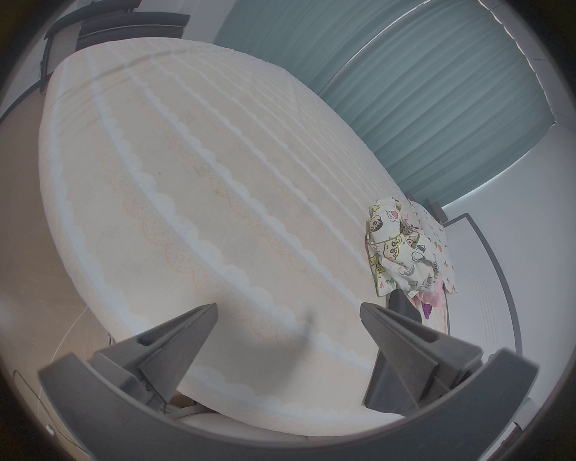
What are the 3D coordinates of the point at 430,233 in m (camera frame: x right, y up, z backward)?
(0.890, -0.016, -0.753)

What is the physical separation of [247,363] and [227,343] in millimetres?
23

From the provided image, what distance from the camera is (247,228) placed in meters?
0.150

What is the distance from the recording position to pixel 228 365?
0.089 meters

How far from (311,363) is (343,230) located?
20.0cm

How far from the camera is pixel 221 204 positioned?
14.3 cm

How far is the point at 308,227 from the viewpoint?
205mm

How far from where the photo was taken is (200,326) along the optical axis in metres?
0.072

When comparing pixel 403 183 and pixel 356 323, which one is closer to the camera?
pixel 356 323

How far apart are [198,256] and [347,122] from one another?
1.659m

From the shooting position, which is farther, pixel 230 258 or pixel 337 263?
pixel 337 263

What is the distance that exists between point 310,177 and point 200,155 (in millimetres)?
180

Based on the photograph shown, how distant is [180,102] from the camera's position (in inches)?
6.44

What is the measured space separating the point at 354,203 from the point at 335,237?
143 millimetres

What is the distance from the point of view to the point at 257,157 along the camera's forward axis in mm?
207

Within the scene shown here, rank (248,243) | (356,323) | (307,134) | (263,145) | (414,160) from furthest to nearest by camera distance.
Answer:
(414,160)
(307,134)
(263,145)
(356,323)
(248,243)

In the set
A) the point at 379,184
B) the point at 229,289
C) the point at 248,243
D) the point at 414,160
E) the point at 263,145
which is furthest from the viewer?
the point at 414,160

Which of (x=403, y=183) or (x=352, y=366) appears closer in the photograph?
(x=352, y=366)

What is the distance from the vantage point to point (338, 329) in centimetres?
16.0

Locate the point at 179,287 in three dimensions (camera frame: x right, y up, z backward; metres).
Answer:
(-0.076, -0.041, -0.094)

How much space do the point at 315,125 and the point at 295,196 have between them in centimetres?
38.0

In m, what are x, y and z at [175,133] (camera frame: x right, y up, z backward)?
(-0.132, 0.115, -0.141)

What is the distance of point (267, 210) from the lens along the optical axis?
17.5 centimetres
